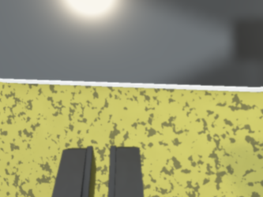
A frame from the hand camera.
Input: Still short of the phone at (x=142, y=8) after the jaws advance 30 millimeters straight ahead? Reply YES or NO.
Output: YES
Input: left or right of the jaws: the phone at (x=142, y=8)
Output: That's right.
